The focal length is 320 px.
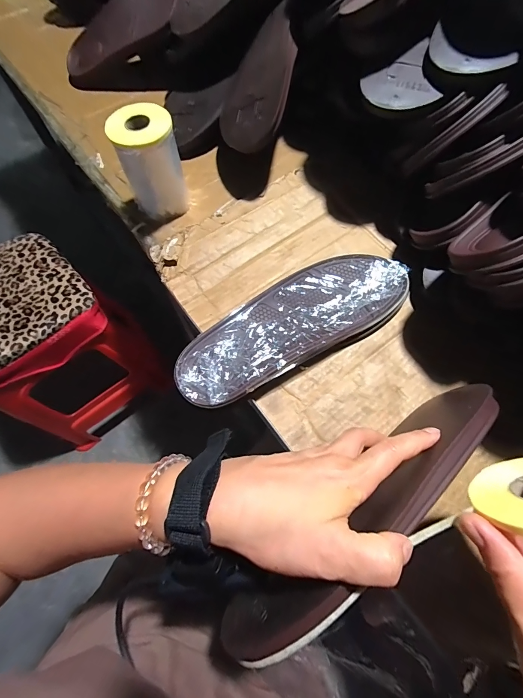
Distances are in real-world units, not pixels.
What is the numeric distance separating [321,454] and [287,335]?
0.13 meters

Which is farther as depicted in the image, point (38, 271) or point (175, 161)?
point (38, 271)

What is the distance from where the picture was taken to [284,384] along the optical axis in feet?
1.12

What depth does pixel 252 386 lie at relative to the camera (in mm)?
308

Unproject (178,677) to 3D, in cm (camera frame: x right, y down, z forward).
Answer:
(-6.6, 26.2, 27.0)

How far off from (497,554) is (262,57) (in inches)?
21.19

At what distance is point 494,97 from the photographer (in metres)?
0.30

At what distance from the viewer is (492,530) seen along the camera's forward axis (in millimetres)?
177

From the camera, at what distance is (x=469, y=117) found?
0.31m

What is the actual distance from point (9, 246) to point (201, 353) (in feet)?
2.35

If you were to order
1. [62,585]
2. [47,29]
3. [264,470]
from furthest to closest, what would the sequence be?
[62,585] → [47,29] → [264,470]

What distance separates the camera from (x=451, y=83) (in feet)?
0.98

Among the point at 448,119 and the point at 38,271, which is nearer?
the point at 448,119

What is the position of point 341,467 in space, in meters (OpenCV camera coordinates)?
(0.052, 0.077, 0.215)

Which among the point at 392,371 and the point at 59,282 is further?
the point at 59,282

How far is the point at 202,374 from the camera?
0.31m

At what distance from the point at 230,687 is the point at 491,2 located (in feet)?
2.12

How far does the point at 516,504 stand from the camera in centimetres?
18.3

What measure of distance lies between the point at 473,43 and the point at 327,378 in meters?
0.36

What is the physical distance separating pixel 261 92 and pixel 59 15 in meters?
0.58

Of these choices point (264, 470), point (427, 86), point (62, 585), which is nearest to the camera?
point (264, 470)

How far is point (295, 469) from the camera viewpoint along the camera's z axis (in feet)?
0.69

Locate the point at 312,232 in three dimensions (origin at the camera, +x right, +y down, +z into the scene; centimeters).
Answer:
(6.8, -15.3, 41.6)
